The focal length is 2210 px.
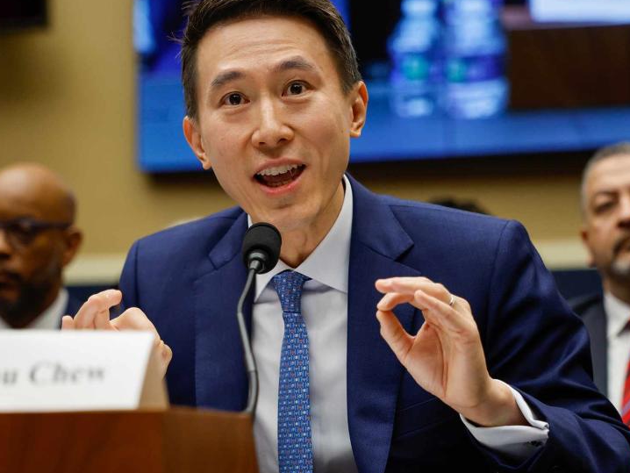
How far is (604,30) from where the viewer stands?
24.5 ft

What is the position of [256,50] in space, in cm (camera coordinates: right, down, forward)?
(-9, -28, 336)

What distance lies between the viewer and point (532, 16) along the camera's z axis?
7.53m

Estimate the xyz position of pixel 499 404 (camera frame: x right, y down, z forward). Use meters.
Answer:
(0.23, 0.21, 2.77)

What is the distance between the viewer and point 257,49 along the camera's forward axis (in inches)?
132

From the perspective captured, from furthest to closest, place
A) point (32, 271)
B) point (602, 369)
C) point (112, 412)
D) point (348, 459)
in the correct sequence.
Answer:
point (32, 271), point (602, 369), point (348, 459), point (112, 412)

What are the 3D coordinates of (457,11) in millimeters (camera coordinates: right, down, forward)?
(490, -772, 7593)

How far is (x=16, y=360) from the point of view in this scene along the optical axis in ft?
6.50

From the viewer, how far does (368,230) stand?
3630mm

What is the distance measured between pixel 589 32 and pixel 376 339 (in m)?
4.29

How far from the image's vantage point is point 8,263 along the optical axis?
6934mm

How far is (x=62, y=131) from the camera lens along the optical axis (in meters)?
8.34

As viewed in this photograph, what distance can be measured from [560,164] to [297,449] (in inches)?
179

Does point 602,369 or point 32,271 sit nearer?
point 602,369

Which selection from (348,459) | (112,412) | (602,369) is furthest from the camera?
(602,369)

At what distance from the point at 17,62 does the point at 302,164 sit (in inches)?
204

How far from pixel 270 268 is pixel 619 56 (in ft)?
16.1

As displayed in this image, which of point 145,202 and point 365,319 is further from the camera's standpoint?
point 145,202

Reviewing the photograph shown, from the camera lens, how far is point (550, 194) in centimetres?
770

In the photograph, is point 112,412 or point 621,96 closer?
point 112,412

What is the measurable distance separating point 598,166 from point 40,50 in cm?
274

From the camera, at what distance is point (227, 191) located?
362 centimetres

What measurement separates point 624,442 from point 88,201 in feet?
17.3
